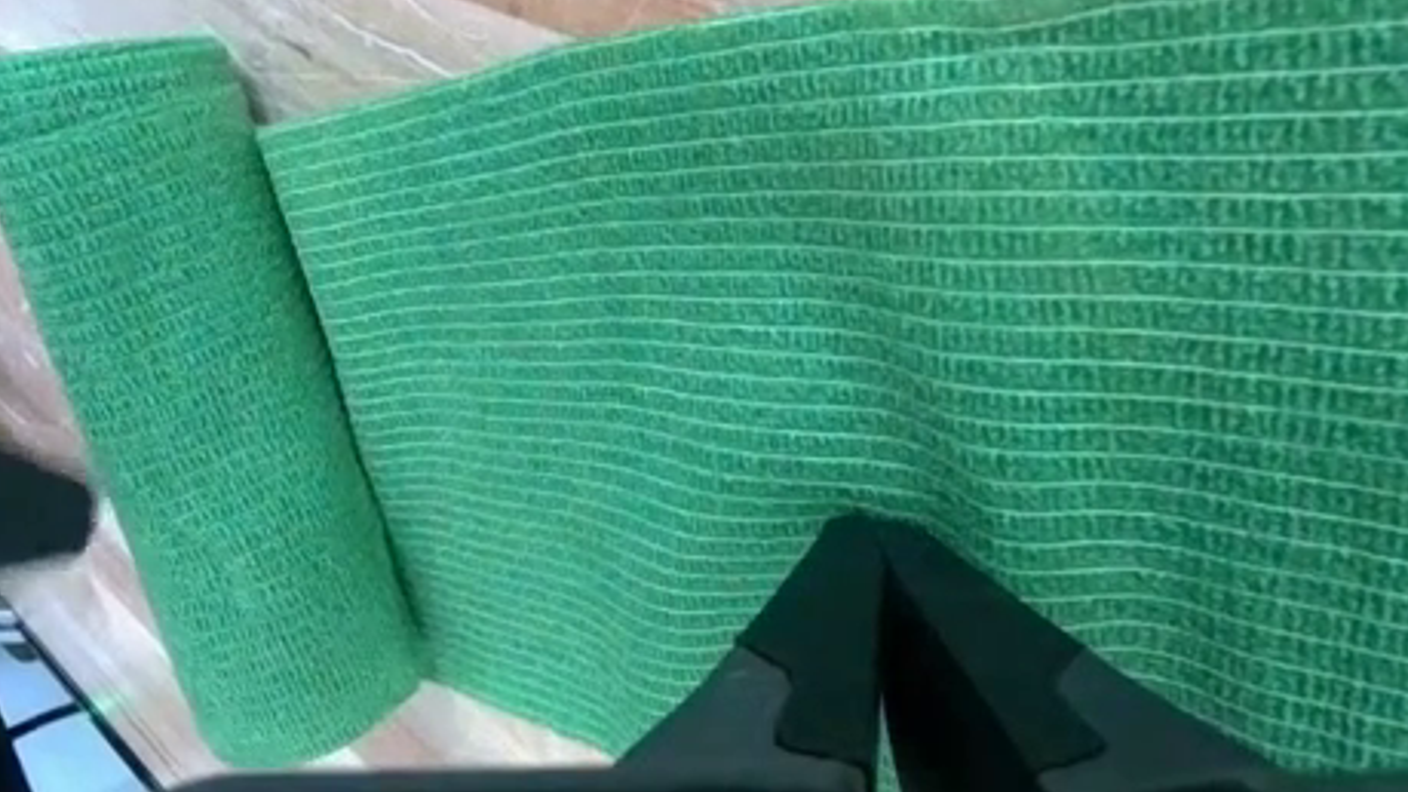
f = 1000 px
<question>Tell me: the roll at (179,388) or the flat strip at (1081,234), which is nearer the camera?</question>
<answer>It looks like the flat strip is nearer.</answer>
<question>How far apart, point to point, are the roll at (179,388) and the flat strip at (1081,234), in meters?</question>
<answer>Roughly 0.119 meters.</answer>
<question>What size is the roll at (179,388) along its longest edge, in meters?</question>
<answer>Approximately 0.104 meters.</answer>
